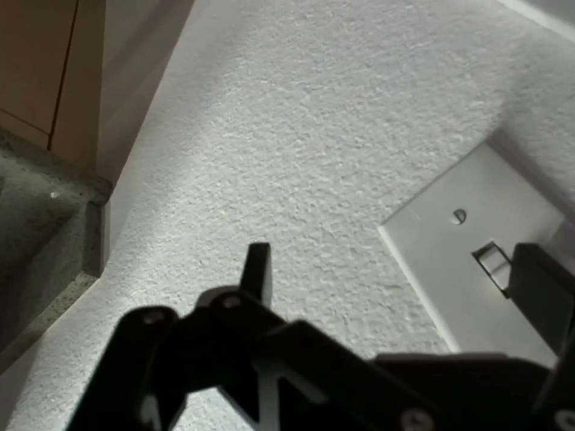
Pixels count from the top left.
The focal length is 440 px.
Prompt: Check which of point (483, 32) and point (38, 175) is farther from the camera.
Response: Farther: point (38, 175)

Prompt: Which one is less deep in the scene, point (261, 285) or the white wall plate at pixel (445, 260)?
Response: Going with point (261, 285).

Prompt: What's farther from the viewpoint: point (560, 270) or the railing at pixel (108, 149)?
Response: I don't see any railing in this image.

